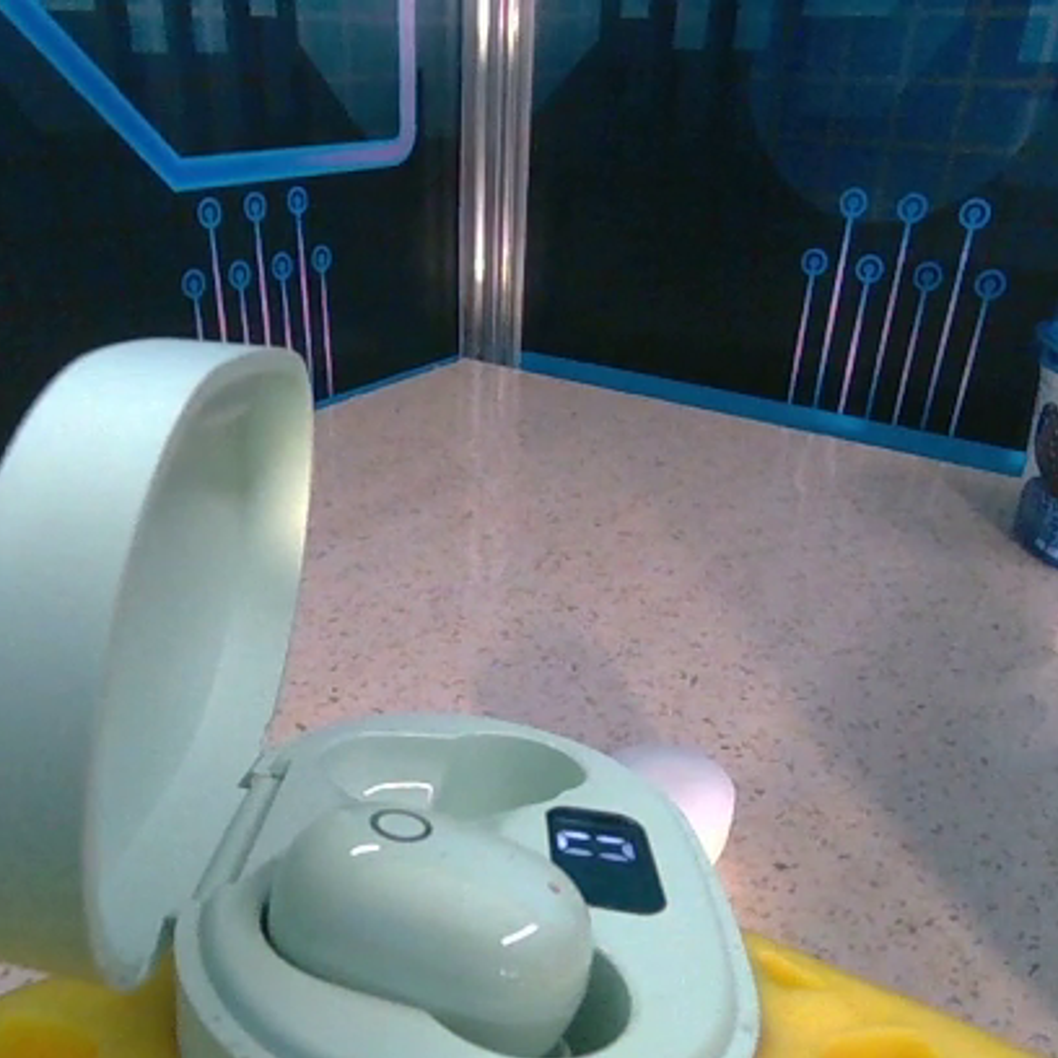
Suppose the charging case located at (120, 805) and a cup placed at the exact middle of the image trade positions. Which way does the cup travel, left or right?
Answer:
left
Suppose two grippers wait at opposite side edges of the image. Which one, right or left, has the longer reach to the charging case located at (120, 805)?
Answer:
right
